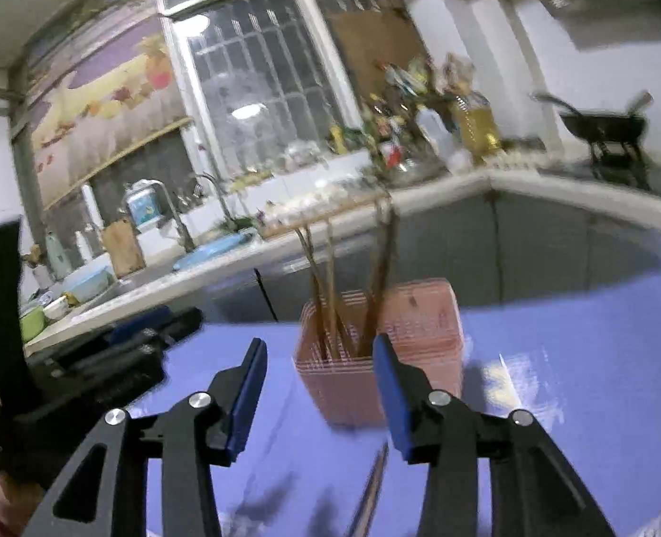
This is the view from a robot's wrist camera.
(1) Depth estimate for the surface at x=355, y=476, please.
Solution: About 237 millimeters
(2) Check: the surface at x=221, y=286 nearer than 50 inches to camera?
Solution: Yes
